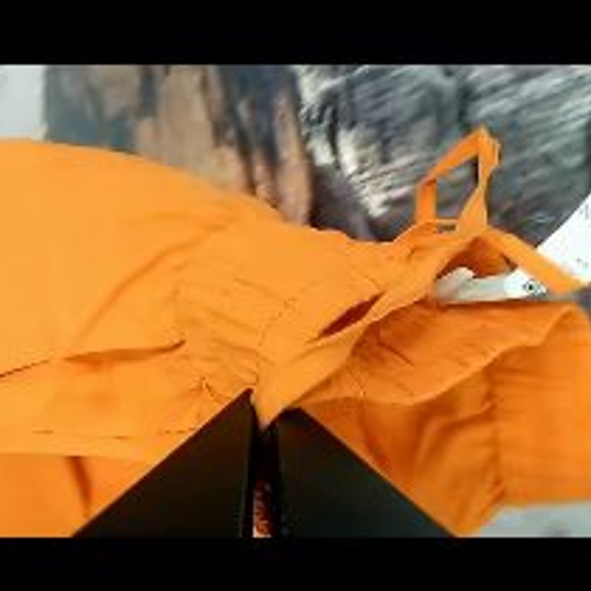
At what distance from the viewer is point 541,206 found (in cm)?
35.3

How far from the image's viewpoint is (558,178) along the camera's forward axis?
1.148ft

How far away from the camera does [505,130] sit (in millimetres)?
360

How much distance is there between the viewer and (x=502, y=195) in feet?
1.185
